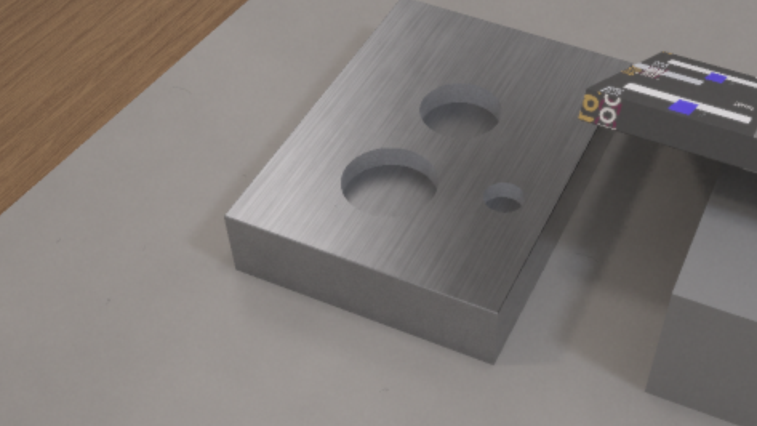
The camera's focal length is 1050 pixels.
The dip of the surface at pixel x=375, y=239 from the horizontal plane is 0 deg.
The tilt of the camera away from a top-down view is 44 deg.
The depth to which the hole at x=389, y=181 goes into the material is 0.4in.
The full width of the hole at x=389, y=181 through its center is 1.8in.
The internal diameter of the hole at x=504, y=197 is 0.8in.
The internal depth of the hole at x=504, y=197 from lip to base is 0.4in.
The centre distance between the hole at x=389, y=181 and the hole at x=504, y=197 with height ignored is 2.1in.
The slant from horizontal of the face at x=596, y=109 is 59 deg.
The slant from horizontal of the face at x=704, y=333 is 90 deg.
